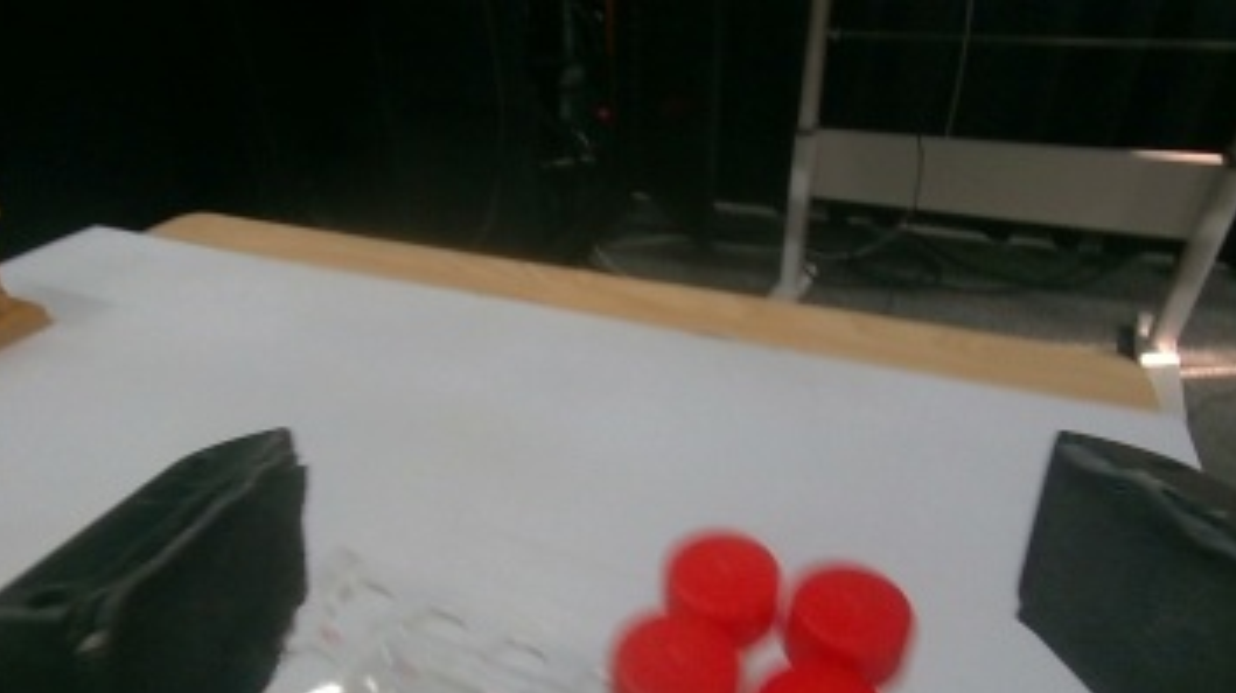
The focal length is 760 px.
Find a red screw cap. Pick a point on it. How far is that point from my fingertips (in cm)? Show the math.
Where the fingertips would meet: pixel (644, 463), depth ≈ 11.2 cm
Red screw cap: pixel (723, 565), depth ≈ 13.3 cm
Ahead = object depth - fingertip depth = 13.3 - 11.2 = 2.1 cm
Right of the fingertips ≈ 1.6 cm
Down from the fingertips ≈ 1.9 cm
Straight-line distance = √(ahead² + right² + down²) = √(2.1² + 1.6² + 1.9²) = 3.3 cm
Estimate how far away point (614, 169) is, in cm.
213.2
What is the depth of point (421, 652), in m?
0.192
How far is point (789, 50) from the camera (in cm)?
191.3
